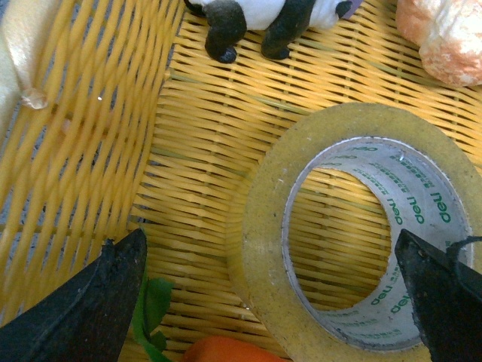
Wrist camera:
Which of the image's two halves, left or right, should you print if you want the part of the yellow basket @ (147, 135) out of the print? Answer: Right
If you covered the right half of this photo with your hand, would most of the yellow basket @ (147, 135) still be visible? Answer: Yes
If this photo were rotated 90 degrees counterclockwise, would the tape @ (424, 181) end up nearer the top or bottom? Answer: Top
